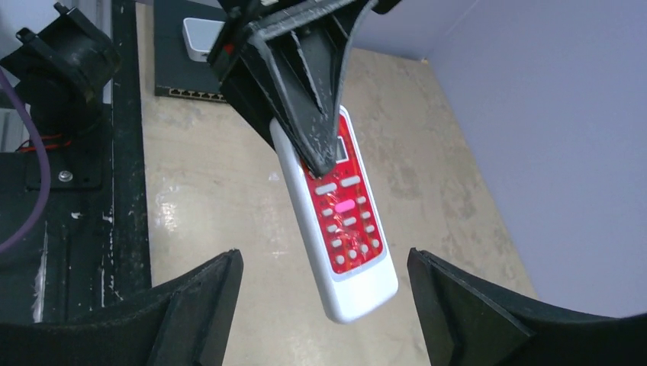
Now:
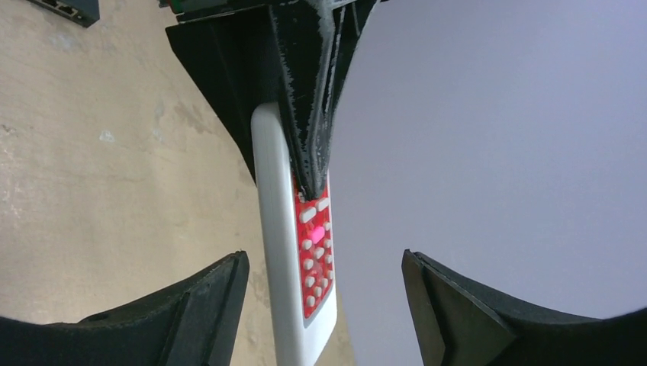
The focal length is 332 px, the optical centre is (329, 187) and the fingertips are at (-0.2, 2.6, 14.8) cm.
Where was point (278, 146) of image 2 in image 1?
[282, 140]
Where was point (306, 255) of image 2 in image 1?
[328, 221]
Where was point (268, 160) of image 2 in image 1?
[280, 153]
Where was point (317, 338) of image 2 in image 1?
[360, 291]
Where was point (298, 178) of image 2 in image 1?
[304, 160]
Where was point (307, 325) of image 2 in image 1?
[340, 279]
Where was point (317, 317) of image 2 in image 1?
[360, 274]
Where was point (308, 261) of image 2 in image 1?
[330, 226]
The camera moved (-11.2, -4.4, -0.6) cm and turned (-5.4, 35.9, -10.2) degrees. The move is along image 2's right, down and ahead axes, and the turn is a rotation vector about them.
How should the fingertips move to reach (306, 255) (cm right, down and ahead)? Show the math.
Match in image 1: (328, 221)
Lens distortion: small
Without the rotation = (328, 221) rotated by (5.4, -35.9, 10.2) degrees = (84, 170)
Disparity in x = 84 − 306 = -222 px
Pixels from centre = 84 − 329 = -245 px
Depth = (focal length × move right − pixels from centre × move ahead) ÷ disparity = (332 × (-11.2) − (-245) × (-0.6)) ÷ (-222) = (-3718.4 − 147) ÷ (-222) = -3865.4 ÷ (-222) = 17.4 cm
Right of the camera = (x − centre x) × depth ÷ focal length = (306 − 329) × 17.4 ÷ 332 = -1.2 cm
Down from the camera = (y − centre y) × depth ÷ focal length = (255 − 187) × 17.4 ÷ 332 = 3.6 cm
Offset = (right, down, depth) − fingertips = (-1.2, 3.6, 17.4) − (-0.2, 2.6, 14.8) = (-1.0, 1.0, 2.6) cm
If I closed now, would that point be between the fingertips? no
